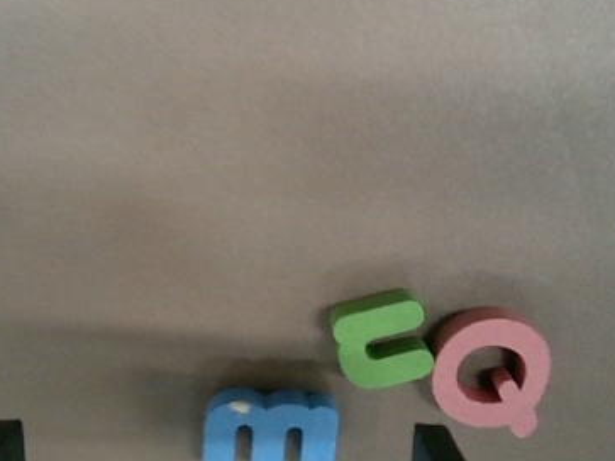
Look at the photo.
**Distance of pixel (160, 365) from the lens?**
18.0 cm

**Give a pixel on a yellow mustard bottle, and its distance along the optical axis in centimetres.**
I don't see a yellow mustard bottle.

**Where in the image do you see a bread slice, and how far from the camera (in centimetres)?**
There isn't a bread slice in this view.

